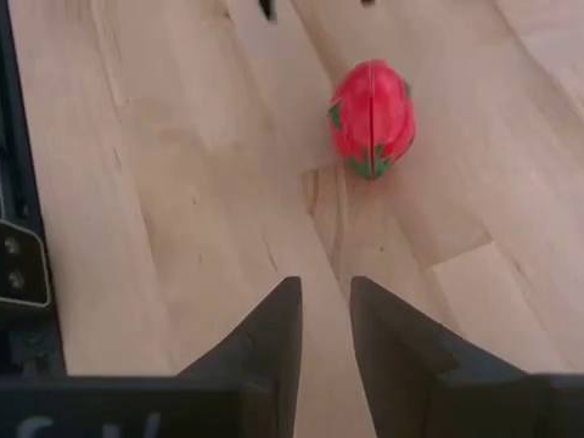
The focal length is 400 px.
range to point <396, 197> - 23 cm
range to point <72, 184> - 24 cm
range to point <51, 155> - 25 cm
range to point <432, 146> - 25 cm
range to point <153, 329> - 21 cm
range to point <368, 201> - 23 cm
